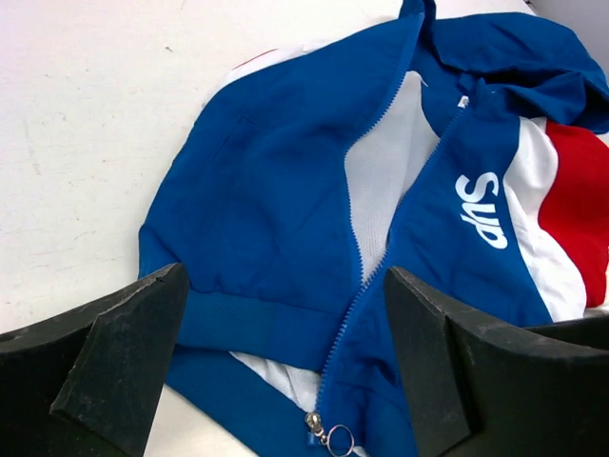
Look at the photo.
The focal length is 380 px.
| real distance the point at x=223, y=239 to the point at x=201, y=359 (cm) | 8.7 |
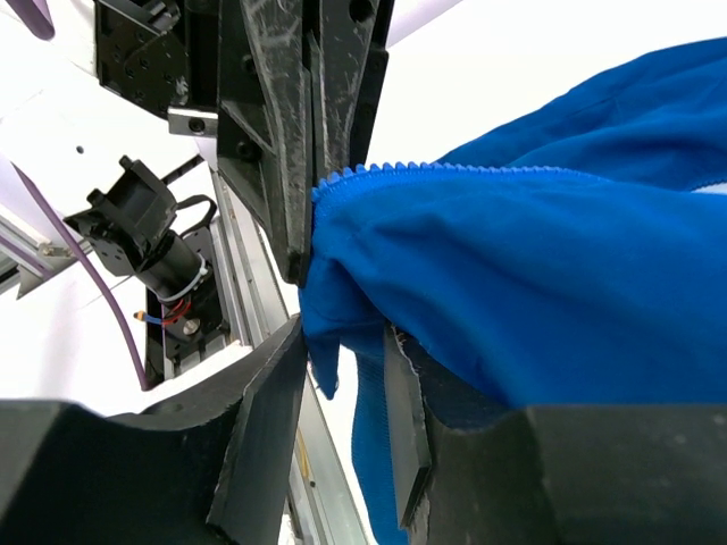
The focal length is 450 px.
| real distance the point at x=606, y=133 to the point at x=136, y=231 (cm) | 39.1 |
